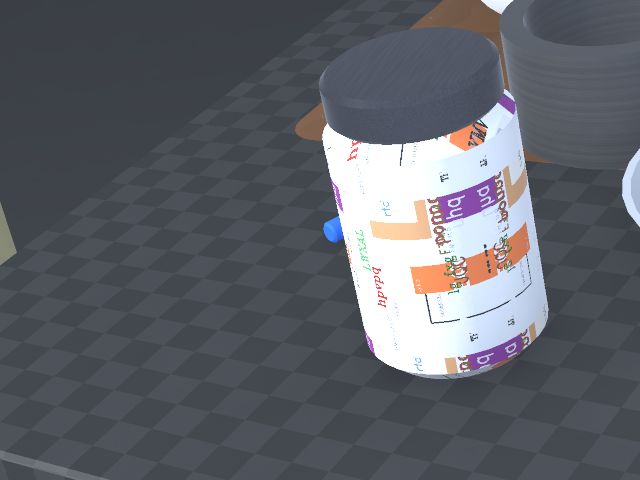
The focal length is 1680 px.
So how far away from us is the jar at column 434, row 201 in this picture?
(a) 86 centimetres (b) 18 centimetres (c) 30 centimetres (d) 51 centimetres
=> (d)
Please tell me the depth of the surface at column 475, row 122 as seen from the camera.
(a) 51 centimetres (b) 36 centimetres
=> (a)
please estimate depth for the surface at column 415, row 133
(a) 80 centimetres (b) 50 centimetres
=> (b)
Report the depth value at the surface at column 342, row 293.
(a) 61 centimetres (b) 233 centimetres (c) 119 centimetres (d) 31 centimetres
=> (a)
Can you tell how far the surface at column 534, row 183 is from the camera?
(a) 65 centimetres (b) 131 centimetres
=> (a)
